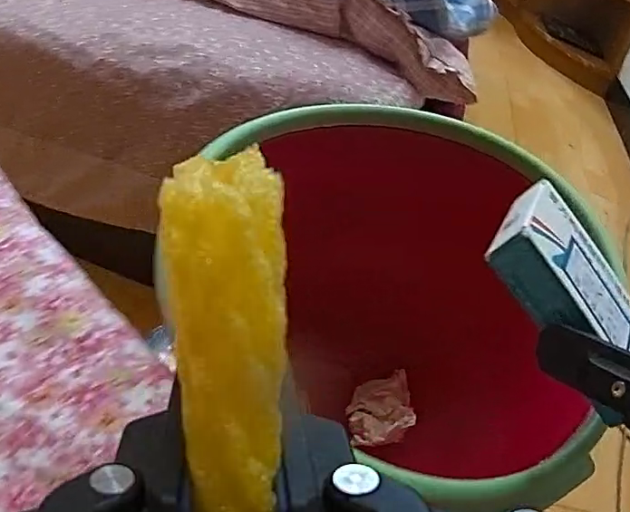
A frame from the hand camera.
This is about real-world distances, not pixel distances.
Length of the straight line joining the spot at [426, 275] and the spot at [532, 48]? -> 87.0 in
Give me the depth of the spot at [426, 275]. -> 16.4 in
In this picture, how far from the camera is the spot at [270, 320]? -> 3.1 in
From this vantage point, how far off is the spot at [470, 305]? -> 15.8 in
